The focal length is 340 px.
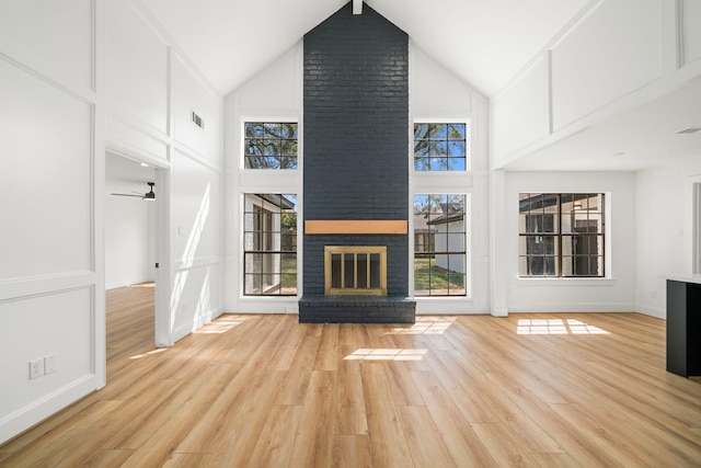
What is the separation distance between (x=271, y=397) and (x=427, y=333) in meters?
2.47

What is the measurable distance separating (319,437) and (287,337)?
2.30m

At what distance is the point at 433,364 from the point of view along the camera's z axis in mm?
3338

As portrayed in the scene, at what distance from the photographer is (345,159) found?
5.51m

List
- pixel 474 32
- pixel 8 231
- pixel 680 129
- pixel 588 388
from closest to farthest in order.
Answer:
pixel 8 231
pixel 588 388
pixel 680 129
pixel 474 32

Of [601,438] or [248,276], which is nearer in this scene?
[601,438]

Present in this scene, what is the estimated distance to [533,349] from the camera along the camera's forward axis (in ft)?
12.5

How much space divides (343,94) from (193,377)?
451cm

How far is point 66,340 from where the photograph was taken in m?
2.46

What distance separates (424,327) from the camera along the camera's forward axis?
4.82 m

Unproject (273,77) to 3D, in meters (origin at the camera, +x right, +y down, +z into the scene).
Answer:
(-1.27, -2.58, 5.61)

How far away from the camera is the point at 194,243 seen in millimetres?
4582

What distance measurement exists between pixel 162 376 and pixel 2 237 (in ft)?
5.41

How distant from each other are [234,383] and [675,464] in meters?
2.93

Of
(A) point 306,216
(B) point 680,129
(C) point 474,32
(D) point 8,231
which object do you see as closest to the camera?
(D) point 8,231

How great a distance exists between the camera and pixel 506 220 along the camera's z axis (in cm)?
569

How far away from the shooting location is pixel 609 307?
18.6ft

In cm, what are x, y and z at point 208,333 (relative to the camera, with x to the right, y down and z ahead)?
(-183, 129, 440)

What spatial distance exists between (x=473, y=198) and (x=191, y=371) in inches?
184

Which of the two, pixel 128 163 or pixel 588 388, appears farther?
pixel 128 163

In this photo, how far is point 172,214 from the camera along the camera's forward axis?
13.0 ft

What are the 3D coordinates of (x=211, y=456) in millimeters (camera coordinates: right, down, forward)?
(-769, 1234, 1888)

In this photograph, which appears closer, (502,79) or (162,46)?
(162,46)
